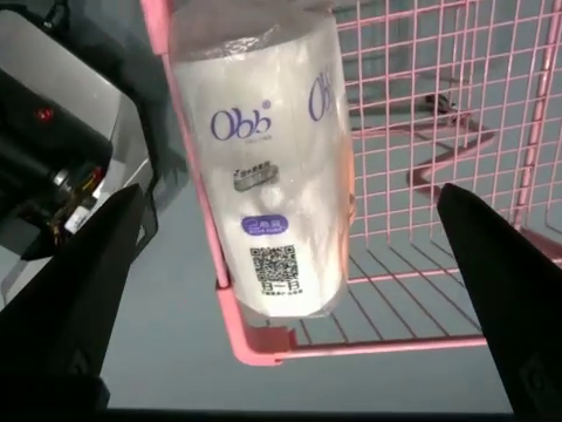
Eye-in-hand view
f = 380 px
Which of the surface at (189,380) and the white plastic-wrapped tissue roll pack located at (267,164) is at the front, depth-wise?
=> The white plastic-wrapped tissue roll pack located at (267,164).
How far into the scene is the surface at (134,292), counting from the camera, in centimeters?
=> Approx. 101.2 centimeters.
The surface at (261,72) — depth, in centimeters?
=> Approx. 17.1 centimeters.
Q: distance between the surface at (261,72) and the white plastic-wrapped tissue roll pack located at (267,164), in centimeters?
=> Approx. 4.4 centimeters.
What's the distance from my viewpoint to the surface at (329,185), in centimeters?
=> Approx. 21.5 centimeters.
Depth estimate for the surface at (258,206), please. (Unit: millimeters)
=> Approx. 202 millimeters.
